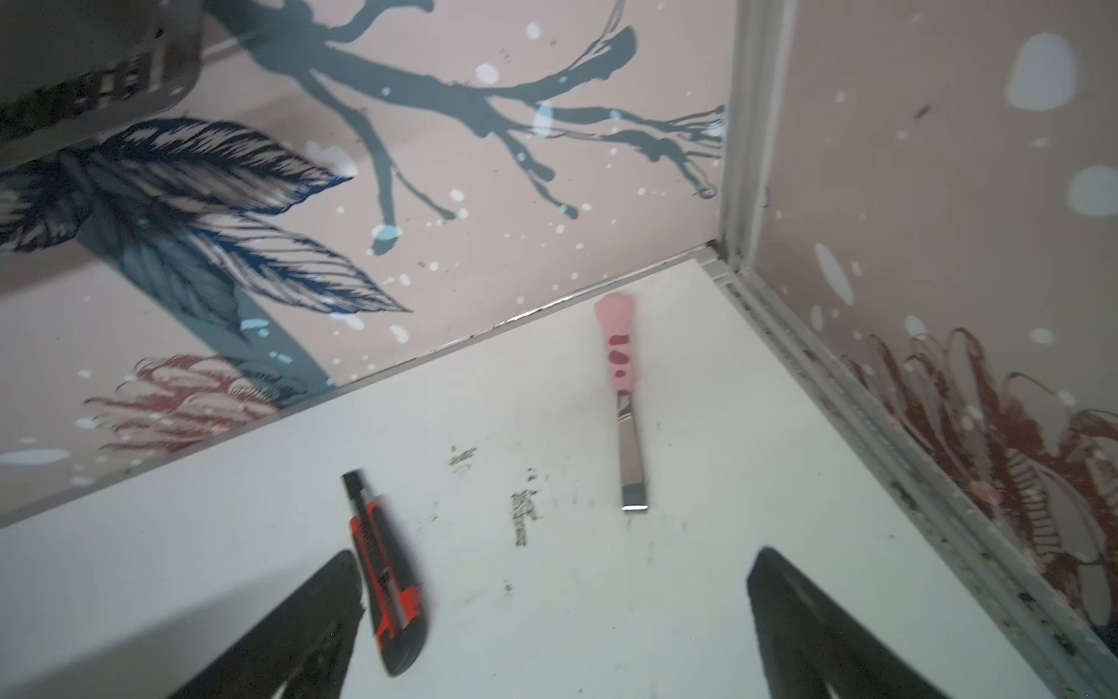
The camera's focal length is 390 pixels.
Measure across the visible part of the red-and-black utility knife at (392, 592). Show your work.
Real size ≈ 16.6 cm
Edge pixels: (368, 486), (409, 665)
Size in the image = √((409 - 368)² + (665 - 486)²) = 184 px
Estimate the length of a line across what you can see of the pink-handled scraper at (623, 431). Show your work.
Real size ≈ 23.2 cm
Edge pixels: (613, 292), (629, 512)
Size in the image = √((629 - 613)² + (512 - 292)²) = 221 px
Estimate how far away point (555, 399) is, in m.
0.426
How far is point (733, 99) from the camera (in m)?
0.411
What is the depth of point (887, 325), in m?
0.346
